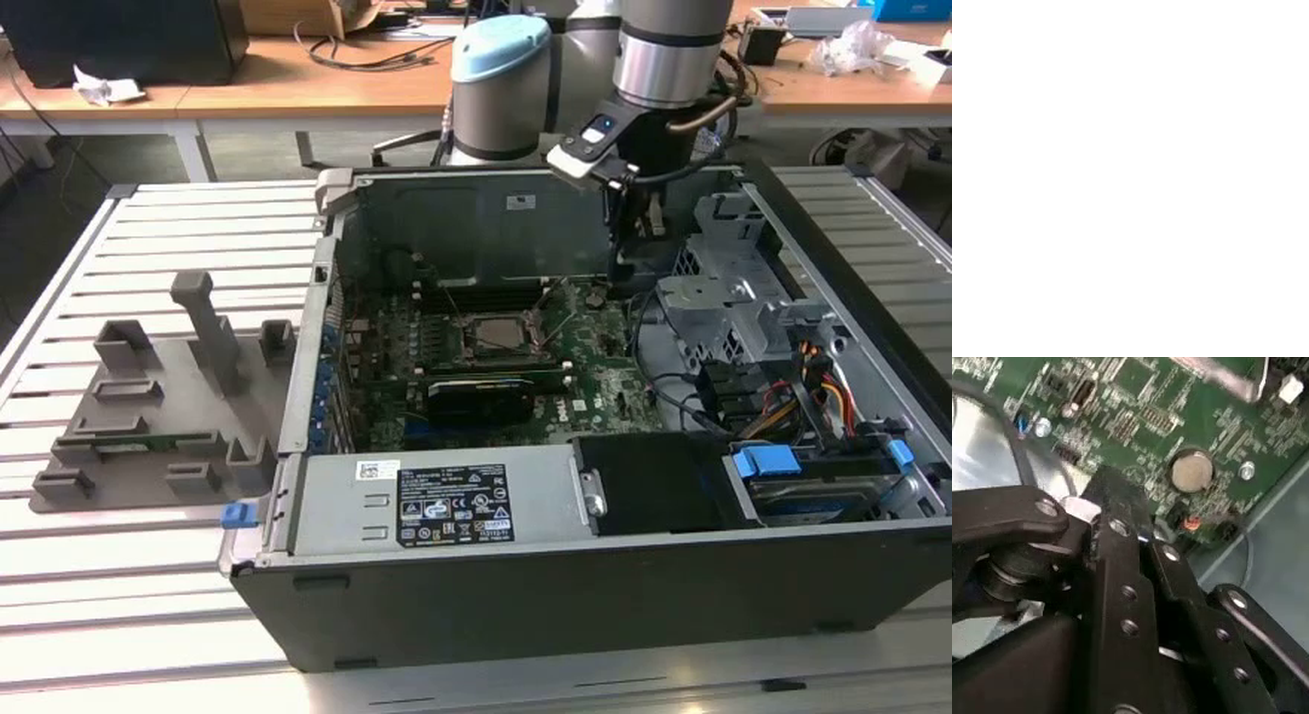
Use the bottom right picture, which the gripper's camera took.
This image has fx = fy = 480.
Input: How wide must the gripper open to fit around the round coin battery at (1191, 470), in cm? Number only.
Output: 2.2
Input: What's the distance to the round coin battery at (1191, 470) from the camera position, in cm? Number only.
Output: 23.1
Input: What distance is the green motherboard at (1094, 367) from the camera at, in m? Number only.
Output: 0.216
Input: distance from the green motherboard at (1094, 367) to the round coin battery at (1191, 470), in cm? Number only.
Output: 6.7
